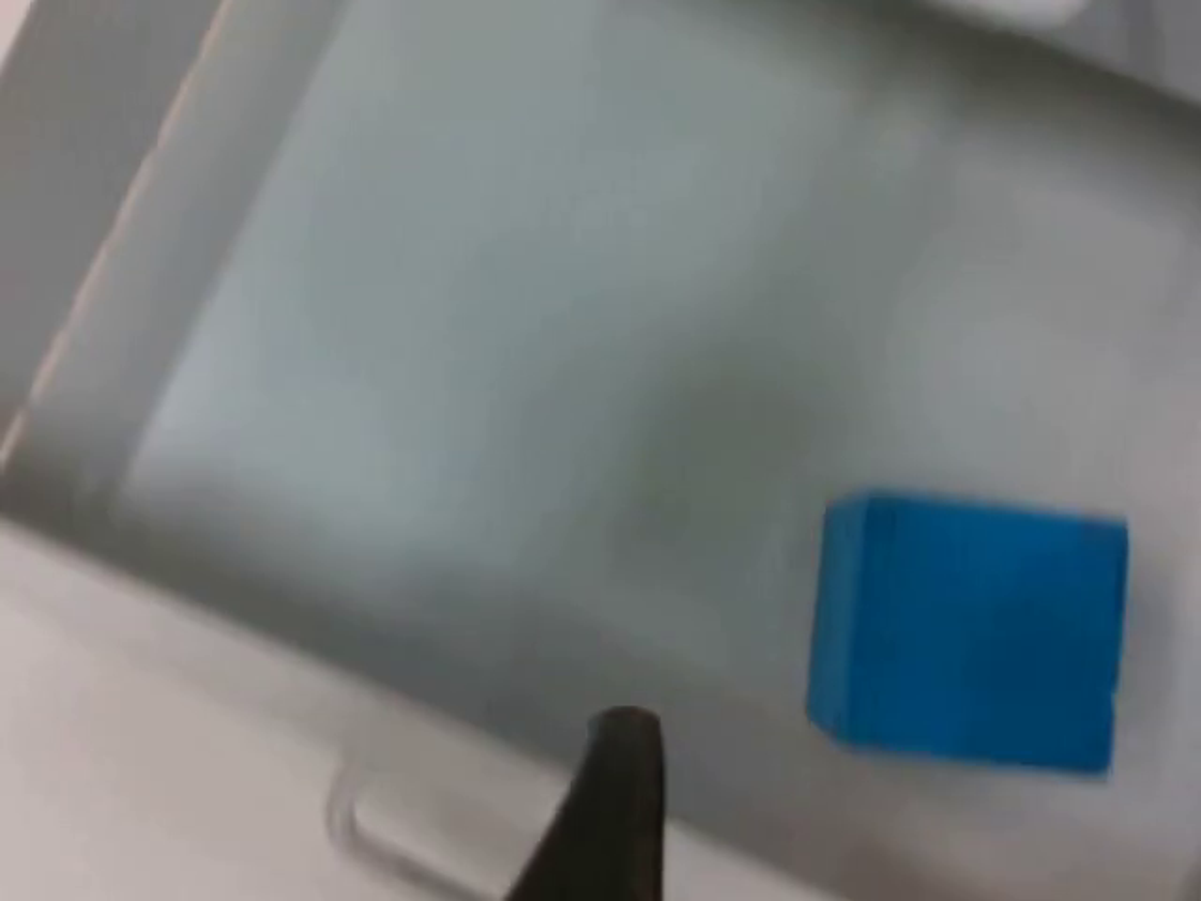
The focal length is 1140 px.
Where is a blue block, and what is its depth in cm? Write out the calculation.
Location: (971, 631)
Endpoints: (955, 760), (982, 502)
Size in the image = sqrt((982 - 955)^2 + (760 - 502)^2) = 259 px
Real size: about 5.0 cm
Depth = focal length * real size / size in the image = 1140 * 5.0 / 259 = 22.0 cm
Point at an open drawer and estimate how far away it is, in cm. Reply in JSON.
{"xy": [468, 336], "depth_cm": 28.2}
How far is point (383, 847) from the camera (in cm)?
25.8
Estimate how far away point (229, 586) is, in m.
0.270
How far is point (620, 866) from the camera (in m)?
0.086
